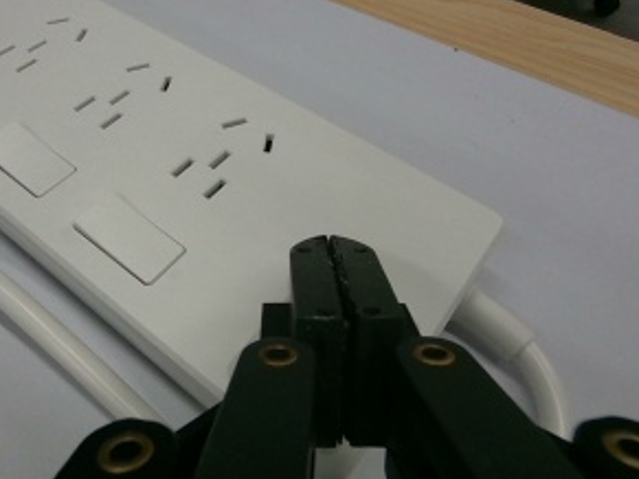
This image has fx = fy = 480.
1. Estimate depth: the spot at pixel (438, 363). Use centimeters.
Depth: 7.0cm.
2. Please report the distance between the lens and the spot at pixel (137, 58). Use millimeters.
I'd say 159mm.
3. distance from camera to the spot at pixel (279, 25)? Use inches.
The camera is 8.6in from the spot at pixel (279, 25).
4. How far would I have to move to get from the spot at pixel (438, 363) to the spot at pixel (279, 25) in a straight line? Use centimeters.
approx 19.2cm
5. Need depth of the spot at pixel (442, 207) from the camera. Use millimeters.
Roughly 133mm.
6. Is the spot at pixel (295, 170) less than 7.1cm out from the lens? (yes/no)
No
